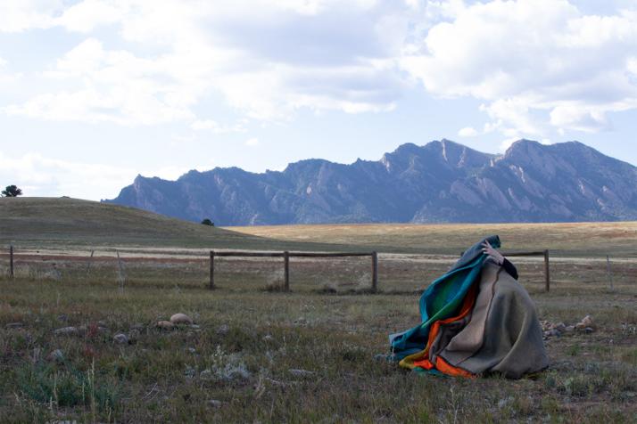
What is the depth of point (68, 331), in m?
9.215
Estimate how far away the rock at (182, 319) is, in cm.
1049.2
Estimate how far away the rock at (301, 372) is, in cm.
739.5
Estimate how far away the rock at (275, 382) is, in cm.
691.4
